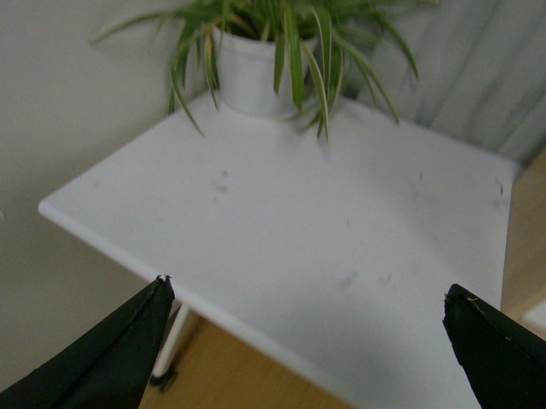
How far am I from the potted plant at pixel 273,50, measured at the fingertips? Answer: 42.7 cm away.
